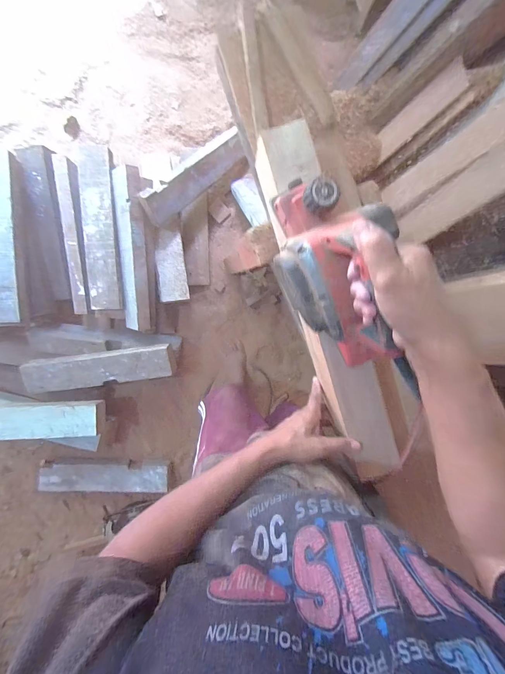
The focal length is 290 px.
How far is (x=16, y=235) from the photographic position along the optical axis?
931 mm

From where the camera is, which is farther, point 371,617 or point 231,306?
point 231,306

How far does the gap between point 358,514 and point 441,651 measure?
4.66 inches

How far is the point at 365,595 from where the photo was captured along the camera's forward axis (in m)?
0.211

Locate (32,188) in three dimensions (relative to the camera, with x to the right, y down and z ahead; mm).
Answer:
(-786, -529, 1029)

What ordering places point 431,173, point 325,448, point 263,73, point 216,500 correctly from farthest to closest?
1. point 431,173
2. point 263,73
3. point 325,448
4. point 216,500

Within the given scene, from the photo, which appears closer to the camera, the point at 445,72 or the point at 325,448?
the point at 325,448

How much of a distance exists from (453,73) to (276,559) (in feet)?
3.459

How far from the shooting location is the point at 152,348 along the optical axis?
1039 millimetres

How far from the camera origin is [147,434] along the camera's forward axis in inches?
47.92

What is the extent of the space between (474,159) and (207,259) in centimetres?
87.8

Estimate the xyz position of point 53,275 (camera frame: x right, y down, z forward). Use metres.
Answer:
(-0.769, -0.239, 1.114)

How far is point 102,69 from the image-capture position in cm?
109.6

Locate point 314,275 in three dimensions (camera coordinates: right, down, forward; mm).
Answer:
(76, -75, 356)

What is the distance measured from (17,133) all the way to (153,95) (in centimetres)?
54.1

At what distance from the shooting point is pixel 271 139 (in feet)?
1.348

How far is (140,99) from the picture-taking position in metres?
1.125

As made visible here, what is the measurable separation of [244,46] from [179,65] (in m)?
0.888

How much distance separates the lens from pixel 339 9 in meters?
1.118

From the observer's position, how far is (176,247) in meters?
1.071

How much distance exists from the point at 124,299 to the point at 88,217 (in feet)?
0.951

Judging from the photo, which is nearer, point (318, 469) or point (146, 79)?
point (318, 469)

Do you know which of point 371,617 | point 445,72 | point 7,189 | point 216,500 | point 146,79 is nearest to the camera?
point 371,617
